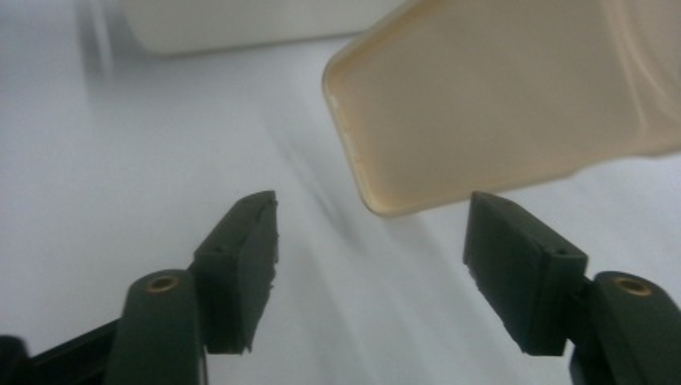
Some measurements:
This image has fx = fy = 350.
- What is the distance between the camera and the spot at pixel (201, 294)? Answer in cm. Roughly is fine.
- 7 centimetres from the camera.
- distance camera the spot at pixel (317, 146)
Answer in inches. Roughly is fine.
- It's roughly 9 inches from the lens.
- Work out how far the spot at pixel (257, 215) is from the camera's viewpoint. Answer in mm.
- It's 82 millimetres away.
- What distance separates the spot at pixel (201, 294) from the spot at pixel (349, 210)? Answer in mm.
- Approximately 141 millimetres.
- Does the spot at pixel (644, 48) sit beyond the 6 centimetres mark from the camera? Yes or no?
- yes
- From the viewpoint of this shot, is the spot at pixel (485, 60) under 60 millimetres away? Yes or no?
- no
